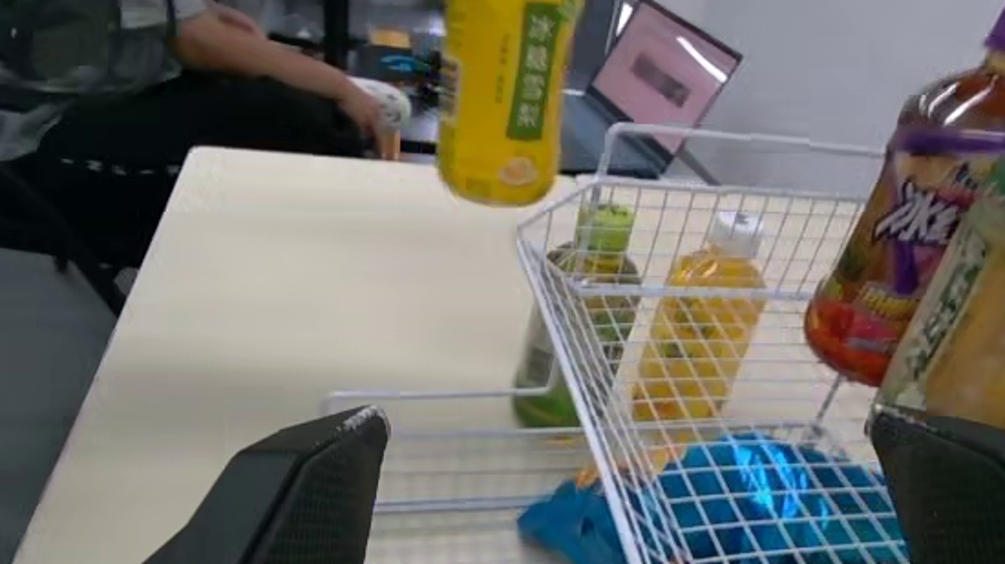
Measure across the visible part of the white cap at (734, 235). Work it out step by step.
Real size ≈ 3.2 cm
Edges: (708, 235), (761, 235)
Size in the image = 761 − 708 = 53 px
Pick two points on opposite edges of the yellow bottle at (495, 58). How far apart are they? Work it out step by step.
Real size ≈ 4.8 cm
Edges: (444, 54), (566, 65)
Size in the image = √((566 − 444)² + (65 − 54)²) = 122 px
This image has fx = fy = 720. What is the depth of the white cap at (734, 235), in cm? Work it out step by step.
Depth = focal length × real size / size in the image = 720 × 3.2 / 53 = 43.5 cm
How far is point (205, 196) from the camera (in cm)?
66.1
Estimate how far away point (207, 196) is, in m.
0.66
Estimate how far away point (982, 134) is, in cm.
25.6
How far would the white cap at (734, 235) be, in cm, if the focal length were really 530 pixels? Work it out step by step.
Depth = focal length × real size / size in the image = 530 × 3.2 / 53 = 32.0 cm
